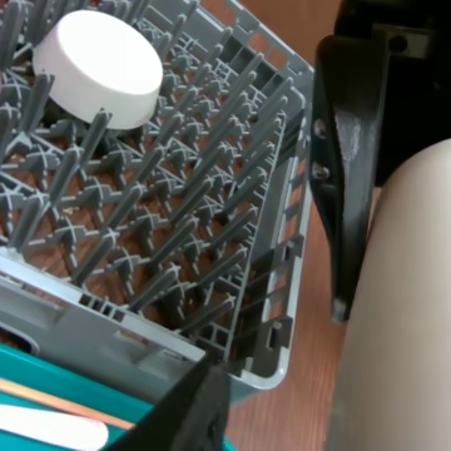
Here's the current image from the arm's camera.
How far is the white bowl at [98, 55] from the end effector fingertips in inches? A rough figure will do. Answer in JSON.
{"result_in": 15}
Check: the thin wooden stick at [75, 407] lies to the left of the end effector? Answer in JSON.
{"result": true}
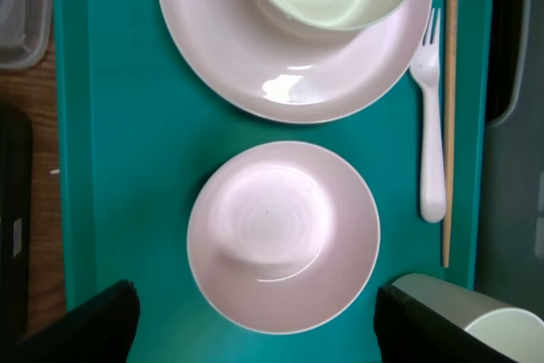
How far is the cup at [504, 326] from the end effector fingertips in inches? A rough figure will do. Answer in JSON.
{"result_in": 7}
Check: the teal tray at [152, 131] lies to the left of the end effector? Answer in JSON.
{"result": true}
